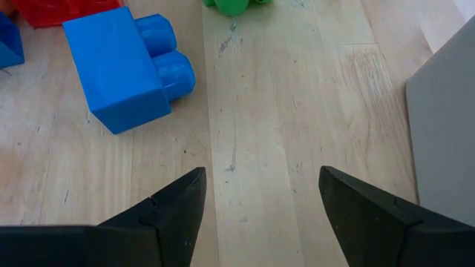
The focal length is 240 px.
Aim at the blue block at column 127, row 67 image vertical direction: up
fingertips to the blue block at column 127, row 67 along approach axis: 40 mm
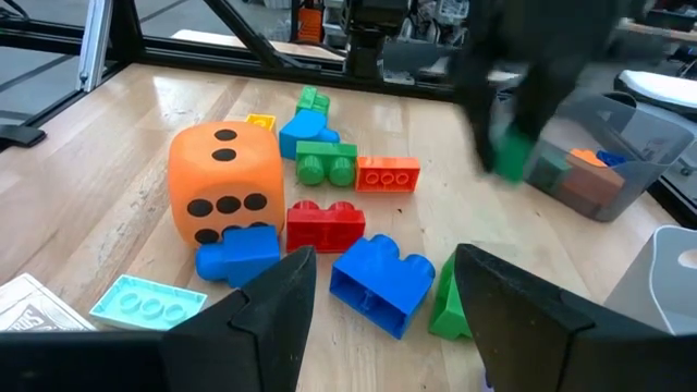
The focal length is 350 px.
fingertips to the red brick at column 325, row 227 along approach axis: 163 mm
